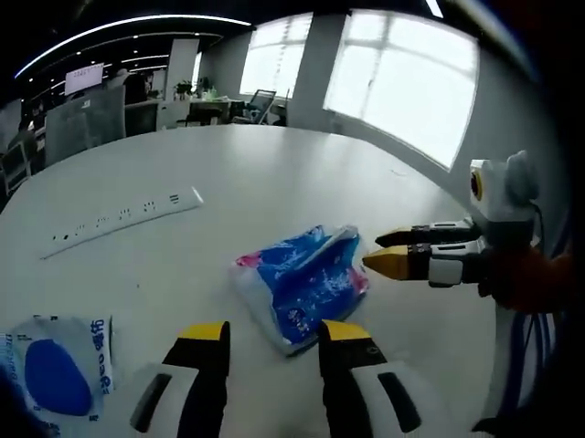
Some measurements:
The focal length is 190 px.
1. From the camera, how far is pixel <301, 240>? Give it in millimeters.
Maybe 188 mm.
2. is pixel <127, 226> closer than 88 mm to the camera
No
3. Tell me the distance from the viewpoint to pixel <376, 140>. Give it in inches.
Around 67.0 in.
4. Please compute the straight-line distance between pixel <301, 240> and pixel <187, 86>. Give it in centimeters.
Somewhere around 351.4 cm.
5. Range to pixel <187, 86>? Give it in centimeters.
About 220.1 cm from the camera.
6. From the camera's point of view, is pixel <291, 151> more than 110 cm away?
No
